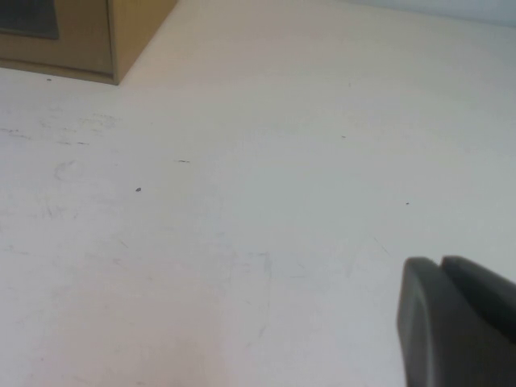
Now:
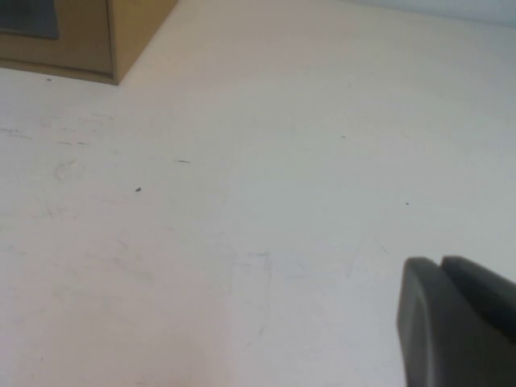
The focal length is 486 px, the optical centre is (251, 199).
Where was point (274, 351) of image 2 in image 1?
[273, 351]
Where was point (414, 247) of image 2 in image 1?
[413, 247]
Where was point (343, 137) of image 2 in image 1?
[343, 137]
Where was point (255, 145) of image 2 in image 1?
[255, 145]
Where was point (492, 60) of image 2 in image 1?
[492, 60]
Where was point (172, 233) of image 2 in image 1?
[171, 233]
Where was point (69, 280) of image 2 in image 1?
[69, 280]
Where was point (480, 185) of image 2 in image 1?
[479, 184]
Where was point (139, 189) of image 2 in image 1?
[139, 189]
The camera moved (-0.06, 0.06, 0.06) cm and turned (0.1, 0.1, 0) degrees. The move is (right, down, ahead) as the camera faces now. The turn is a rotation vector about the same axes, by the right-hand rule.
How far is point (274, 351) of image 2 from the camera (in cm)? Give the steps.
In image 1: (273, 351)
Lens distortion: small
Without the rotation = (273, 351) rotated by (-0.1, -0.1, 0) degrees = (272, 352)
Shift in x = 272 − 274 = -2 px, too small to triangulate
Estimated depth ≈ 25.2 cm
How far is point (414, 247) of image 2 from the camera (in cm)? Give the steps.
In image 1: (413, 247)
Lens distortion: small
Without the rotation = (413, 247) rotated by (-0.1, -0.1, 0) degrees = (412, 248)
Shift in x = 412 − 414 = -2 px, too small to triangulate
Estimated depth ≈ 32.0 cm
